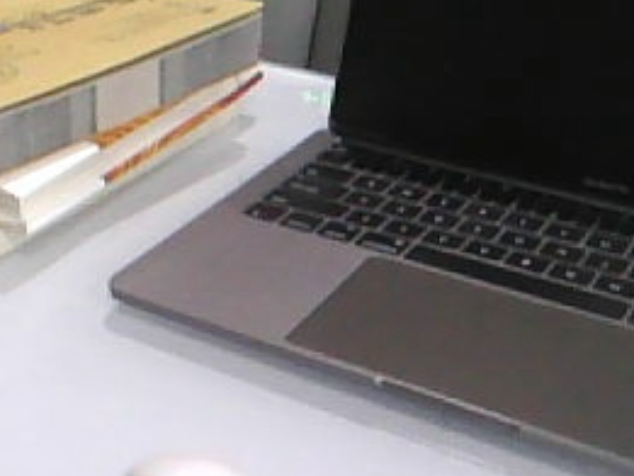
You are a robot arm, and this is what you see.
depth from camera for point (x=615, y=290)
Roughly is fine.
The range from the camera to point (x=615, y=290) is 52 centimetres.
Of point (x=49, y=375) and point (x=421, y=224), which one is farther from the camera?
Of the two, point (x=421, y=224) and point (x=49, y=375), the farther is point (x=421, y=224).
Determine the distance from point (x=477, y=452) to point (x=557, y=353). Roughly is fine.
Point (x=477, y=452) and point (x=557, y=353) are 7 centimetres apart.
Find the real distance, not the image one, between point (x=336, y=103) and point (x=421, y=224). Roughly is fine.
The real-world distance between point (x=336, y=103) and point (x=421, y=224) is approximately 11 centimetres.
How much farther from the camera is point (x=336, y=103) than point (x=557, y=353)? Roughly is fine.
Compared with point (x=557, y=353), point (x=336, y=103) is farther from the lens by 17 centimetres.
